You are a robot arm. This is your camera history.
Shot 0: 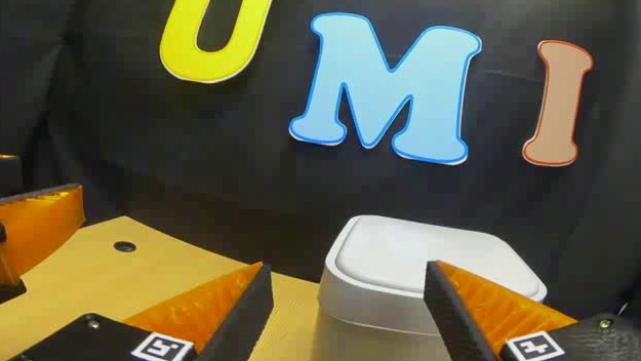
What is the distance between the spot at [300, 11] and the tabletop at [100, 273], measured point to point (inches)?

28.3 in

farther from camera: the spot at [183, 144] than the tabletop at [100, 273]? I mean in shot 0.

yes

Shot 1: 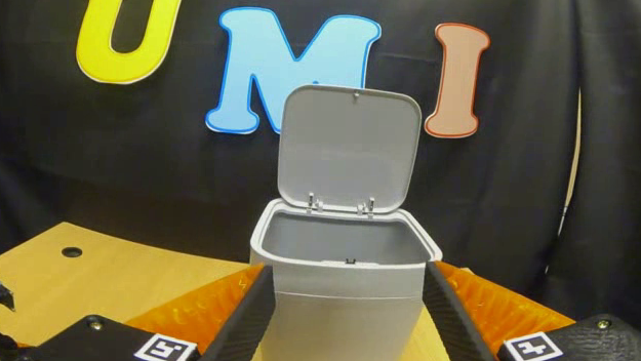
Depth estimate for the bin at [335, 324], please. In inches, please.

11.8 in

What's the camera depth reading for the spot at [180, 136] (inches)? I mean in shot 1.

25.6 in

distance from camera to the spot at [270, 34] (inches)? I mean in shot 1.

23.4 in

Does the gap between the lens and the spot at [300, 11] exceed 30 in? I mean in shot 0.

no

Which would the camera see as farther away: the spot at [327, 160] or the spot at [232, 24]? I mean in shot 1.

the spot at [232, 24]

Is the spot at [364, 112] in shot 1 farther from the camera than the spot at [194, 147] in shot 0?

no

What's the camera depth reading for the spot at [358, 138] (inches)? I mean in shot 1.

16.7 in

